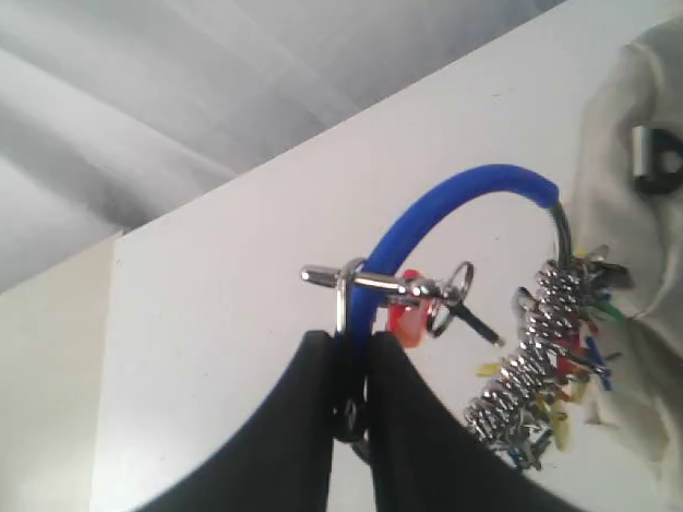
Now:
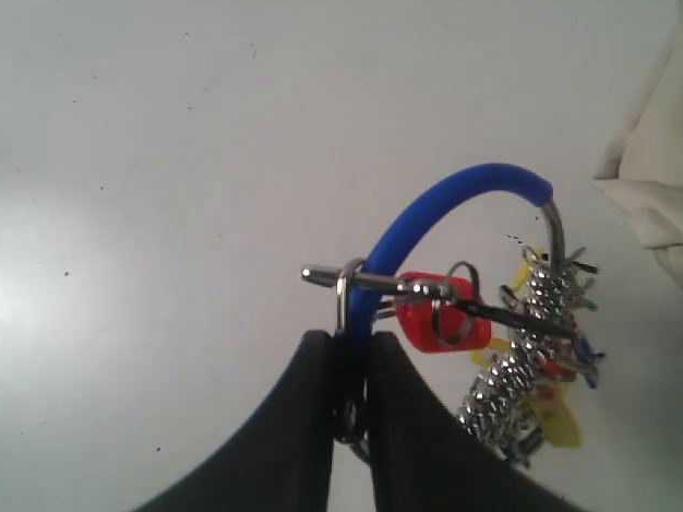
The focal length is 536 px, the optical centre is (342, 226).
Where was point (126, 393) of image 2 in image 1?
out of view
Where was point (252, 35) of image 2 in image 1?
hidden
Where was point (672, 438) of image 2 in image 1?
out of view
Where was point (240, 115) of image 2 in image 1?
hidden
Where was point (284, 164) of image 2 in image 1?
hidden
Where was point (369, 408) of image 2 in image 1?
on the gripper
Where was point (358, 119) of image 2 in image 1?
hidden
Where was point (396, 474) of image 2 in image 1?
on the gripper
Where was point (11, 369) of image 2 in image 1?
out of view
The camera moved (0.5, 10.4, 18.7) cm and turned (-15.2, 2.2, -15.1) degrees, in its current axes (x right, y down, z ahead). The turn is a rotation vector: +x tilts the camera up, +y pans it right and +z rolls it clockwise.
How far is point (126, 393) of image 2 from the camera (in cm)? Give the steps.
Same point in image 1: out of view, so can't triangulate
Depth ≈ 38.3 cm
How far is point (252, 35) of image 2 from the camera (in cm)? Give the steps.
Same point in image 1: hidden, so can't triangulate
Depth ≈ 44.2 cm
